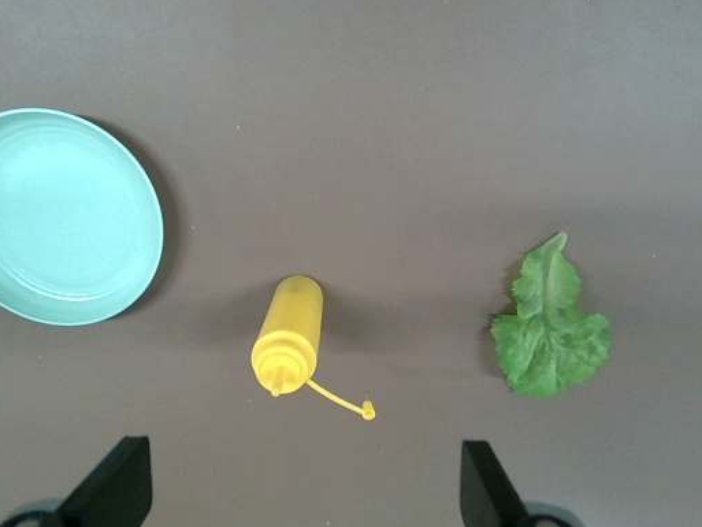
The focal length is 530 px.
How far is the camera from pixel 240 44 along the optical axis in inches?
17.61

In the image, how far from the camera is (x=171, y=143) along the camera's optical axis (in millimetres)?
471

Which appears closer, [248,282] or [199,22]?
[199,22]

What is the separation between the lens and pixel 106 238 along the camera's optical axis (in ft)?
1.609

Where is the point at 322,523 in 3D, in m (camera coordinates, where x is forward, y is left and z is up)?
(0.603, 0.033, -0.297)

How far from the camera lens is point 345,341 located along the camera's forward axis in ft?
1.752

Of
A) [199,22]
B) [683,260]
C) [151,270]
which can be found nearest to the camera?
[199,22]

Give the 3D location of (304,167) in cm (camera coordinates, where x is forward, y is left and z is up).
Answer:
(48.0, 4.2, 8.7)

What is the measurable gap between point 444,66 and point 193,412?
1.383 ft

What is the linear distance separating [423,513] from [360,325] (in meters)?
0.246

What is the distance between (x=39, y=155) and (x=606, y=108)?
0.507 m

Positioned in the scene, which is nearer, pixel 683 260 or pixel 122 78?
pixel 122 78

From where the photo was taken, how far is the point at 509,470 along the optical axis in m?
0.587

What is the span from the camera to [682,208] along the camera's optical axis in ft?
1.635

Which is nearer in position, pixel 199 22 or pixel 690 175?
pixel 199 22

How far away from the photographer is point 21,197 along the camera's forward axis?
47.7 centimetres

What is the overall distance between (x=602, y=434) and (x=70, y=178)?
597mm

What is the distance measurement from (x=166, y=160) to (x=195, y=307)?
0.143 metres

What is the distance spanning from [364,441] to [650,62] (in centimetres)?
45.5

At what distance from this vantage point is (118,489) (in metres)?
0.128

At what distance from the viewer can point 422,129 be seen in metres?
0.471

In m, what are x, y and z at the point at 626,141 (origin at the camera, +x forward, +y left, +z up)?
(0.478, -0.249, 0.110)

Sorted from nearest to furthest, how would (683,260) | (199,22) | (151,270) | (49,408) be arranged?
(199,22) < (151,270) < (683,260) < (49,408)
